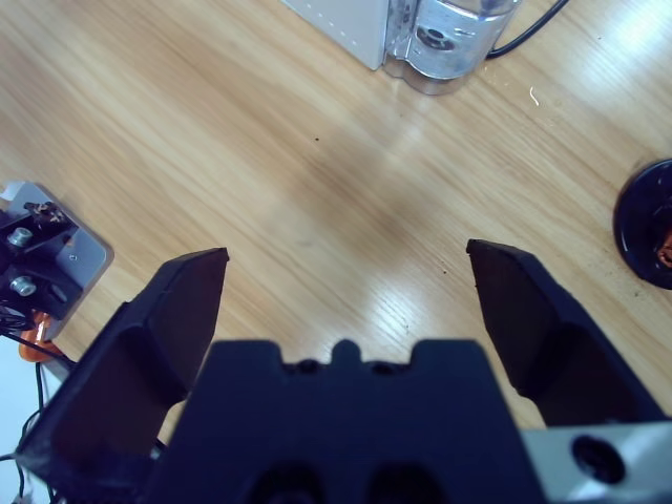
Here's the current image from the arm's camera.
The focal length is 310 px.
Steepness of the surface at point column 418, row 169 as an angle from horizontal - 0 degrees
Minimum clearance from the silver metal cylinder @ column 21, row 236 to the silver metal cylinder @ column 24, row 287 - 2.4cm
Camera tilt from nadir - 5 degrees
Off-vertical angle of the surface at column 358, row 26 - 0 degrees
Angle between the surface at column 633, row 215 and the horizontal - 9 degrees
